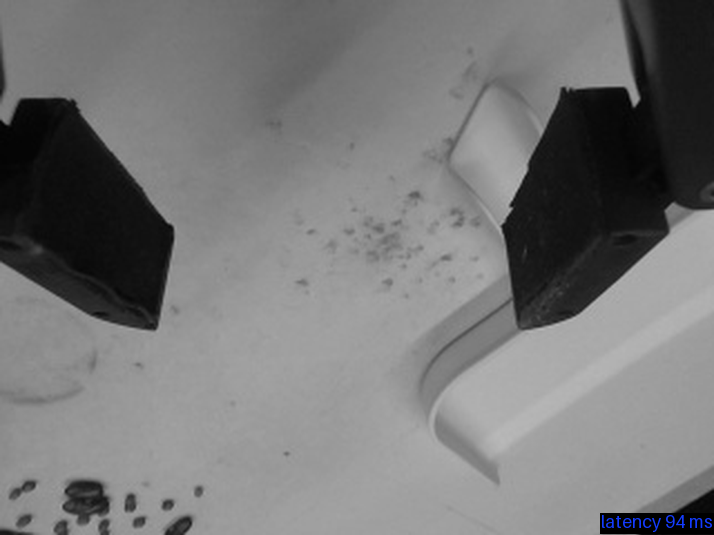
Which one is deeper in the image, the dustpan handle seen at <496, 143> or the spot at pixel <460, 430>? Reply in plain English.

The spot at pixel <460, 430> is deeper.

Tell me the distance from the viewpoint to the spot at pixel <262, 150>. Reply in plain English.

About 14.7 cm from the camera.

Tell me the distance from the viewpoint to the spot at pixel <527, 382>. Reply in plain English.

The depth is 23.5 cm.

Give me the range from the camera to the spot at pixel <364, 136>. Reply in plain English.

Close to 15.1 cm.

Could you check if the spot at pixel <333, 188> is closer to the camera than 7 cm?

No.

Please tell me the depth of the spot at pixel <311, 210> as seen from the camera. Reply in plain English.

Estimated at 16.1 cm.

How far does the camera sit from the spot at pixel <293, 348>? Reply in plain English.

19.3 cm or so.

